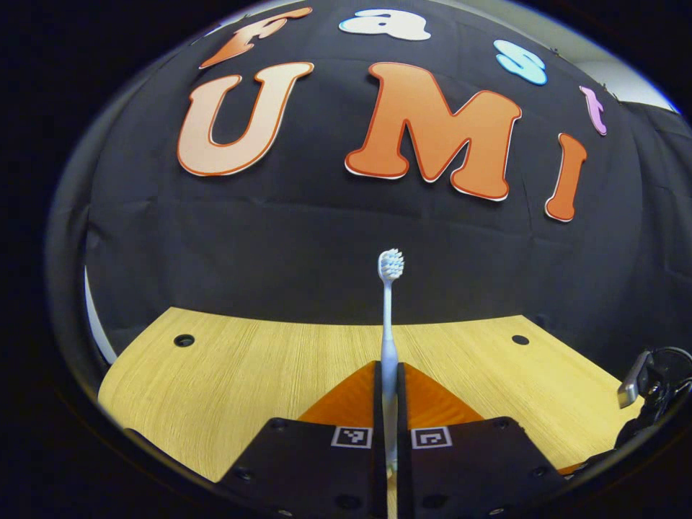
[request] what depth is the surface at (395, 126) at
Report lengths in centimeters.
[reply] 40.1 cm
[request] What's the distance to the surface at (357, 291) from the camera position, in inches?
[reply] 21.6 in
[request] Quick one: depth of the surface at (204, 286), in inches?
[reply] 20.8 in
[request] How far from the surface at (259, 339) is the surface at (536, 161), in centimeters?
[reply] 91.6 cm
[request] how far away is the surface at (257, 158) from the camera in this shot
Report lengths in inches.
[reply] 16.8 in
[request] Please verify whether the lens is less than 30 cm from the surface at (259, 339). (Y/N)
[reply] N
